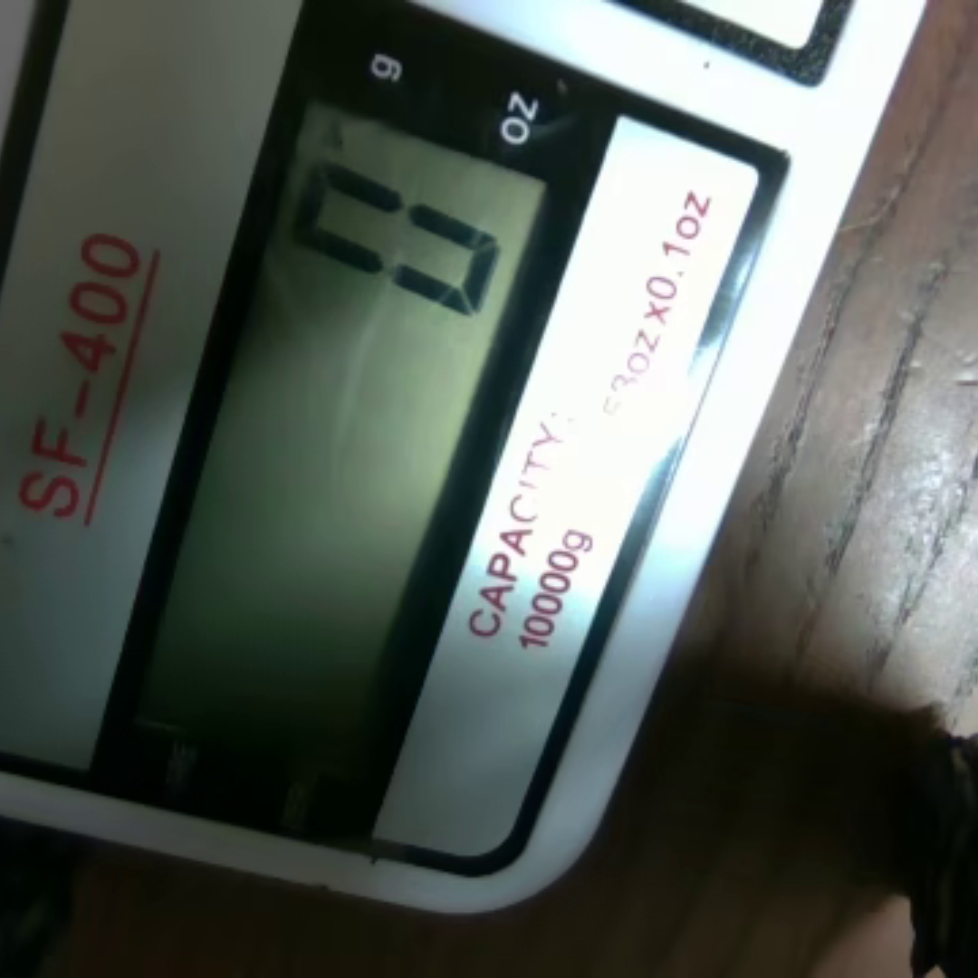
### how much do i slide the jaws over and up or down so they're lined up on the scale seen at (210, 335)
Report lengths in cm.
2.1 cm to the left; 5.3 cm up

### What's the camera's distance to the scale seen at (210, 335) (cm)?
6.8 cm

